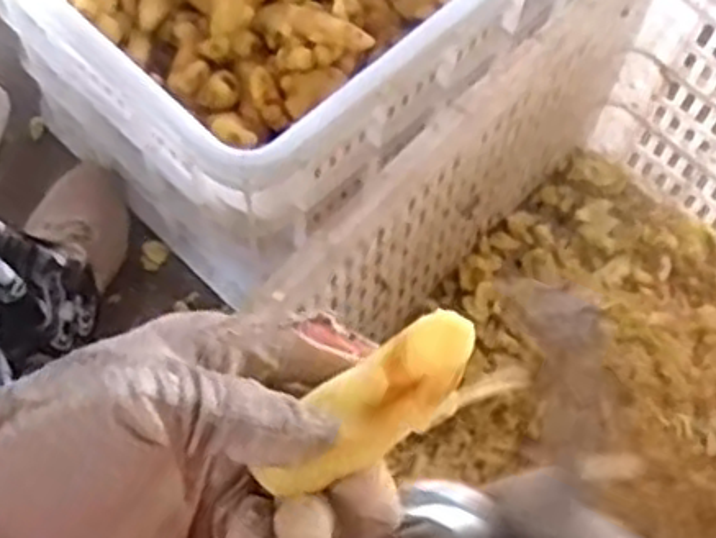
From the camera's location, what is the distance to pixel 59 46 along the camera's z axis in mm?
874

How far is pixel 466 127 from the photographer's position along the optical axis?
705 mm

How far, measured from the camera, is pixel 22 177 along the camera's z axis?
1094 millimetres

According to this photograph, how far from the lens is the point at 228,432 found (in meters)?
0.275

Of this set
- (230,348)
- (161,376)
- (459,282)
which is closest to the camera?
(161,376)

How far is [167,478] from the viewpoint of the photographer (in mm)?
300

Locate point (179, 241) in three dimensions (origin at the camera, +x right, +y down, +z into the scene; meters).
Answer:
(-0.186, -0.028, 1.028)

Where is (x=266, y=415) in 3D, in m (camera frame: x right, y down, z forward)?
(-0.026, 0.041, 0.278)

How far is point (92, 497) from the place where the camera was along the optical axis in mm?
278

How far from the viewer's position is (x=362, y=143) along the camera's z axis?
81.2cm

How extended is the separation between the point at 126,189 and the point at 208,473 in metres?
0.772

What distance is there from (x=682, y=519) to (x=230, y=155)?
1.502 feet

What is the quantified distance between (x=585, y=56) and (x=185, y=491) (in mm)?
611

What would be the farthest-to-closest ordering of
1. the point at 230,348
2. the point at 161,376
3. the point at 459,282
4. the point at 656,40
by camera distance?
the point at 459,282, the point at 656,40, the point at 230,348, the point at 161,376

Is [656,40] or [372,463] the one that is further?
[656,40]

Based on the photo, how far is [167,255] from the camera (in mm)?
1023

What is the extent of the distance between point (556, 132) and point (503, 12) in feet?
0.468

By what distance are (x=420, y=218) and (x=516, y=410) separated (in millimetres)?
218

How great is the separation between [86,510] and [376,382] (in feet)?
0.298

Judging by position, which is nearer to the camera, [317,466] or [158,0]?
[317,466]

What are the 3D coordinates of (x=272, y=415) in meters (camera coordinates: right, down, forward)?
(-0.024, 0.041, 0.279)

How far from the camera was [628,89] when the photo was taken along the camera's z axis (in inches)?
35.79
